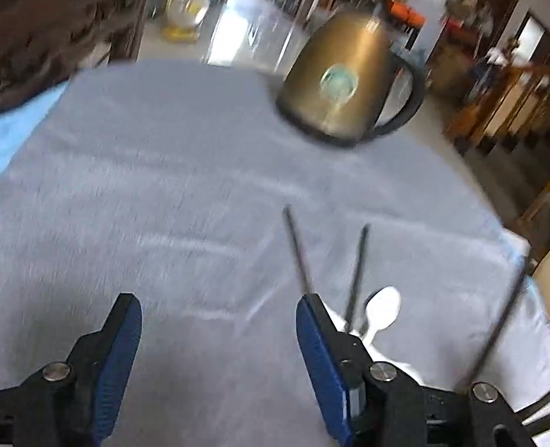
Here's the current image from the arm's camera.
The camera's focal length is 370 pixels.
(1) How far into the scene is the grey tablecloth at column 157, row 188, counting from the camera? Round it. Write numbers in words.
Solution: thirty-four centimetres
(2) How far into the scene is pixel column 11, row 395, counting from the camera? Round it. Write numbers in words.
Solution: six centimetres
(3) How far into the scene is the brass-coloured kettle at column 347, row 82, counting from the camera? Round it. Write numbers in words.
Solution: forty-nine centimetres
